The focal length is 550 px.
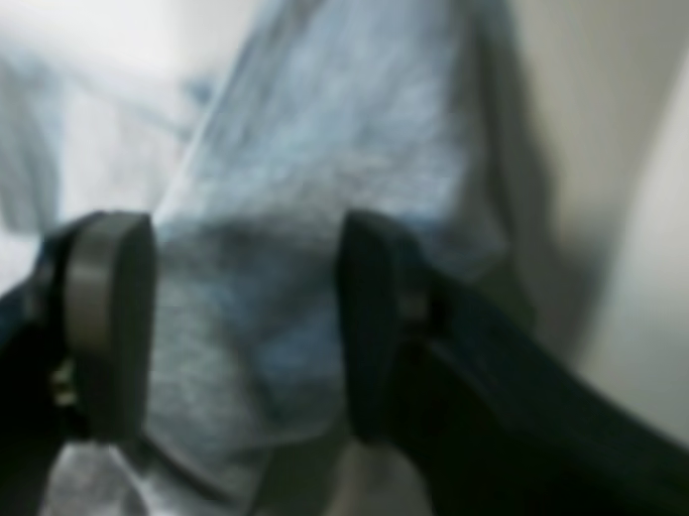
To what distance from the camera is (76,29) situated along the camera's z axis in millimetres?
192

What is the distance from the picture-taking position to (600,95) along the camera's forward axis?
0.547 feet

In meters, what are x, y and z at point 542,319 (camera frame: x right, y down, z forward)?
(0.049, 0.016, 0.153)

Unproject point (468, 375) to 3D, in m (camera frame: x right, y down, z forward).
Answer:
(0.015, 0.015, 0.072)

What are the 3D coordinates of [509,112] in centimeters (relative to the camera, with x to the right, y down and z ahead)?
(4.4, -4.0, 16.7)

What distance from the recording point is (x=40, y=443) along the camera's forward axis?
0.078 m

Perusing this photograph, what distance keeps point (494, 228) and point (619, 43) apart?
0.064 metres

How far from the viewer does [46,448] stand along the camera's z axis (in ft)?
0.264

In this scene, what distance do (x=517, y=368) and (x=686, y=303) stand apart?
0.097 m

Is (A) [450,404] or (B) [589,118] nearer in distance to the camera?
(A) [450,404]

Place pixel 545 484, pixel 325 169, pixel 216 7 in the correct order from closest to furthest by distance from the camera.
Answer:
pixel 545 484, pixel 325 169, pixel 216 7

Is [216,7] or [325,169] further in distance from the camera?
[216,7]

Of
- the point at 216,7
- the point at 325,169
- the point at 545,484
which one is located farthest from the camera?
the point at 216,7

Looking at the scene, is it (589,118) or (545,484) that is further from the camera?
(589,118)

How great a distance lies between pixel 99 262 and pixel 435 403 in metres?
0.053

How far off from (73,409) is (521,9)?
6.42 inches

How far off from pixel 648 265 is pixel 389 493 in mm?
86

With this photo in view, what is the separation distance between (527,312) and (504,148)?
4.6cm

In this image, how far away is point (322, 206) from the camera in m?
0.126

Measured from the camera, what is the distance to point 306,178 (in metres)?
0.127

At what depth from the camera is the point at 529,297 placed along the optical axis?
0.154m

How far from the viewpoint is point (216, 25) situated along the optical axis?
186 mm

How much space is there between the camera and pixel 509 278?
15.6 centimetres
